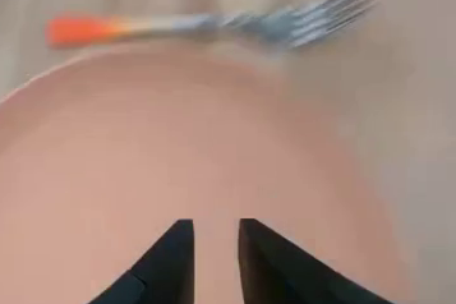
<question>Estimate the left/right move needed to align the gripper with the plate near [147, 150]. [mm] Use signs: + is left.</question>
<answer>27</answer>
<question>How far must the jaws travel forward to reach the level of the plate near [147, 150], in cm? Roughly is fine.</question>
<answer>14</answer>
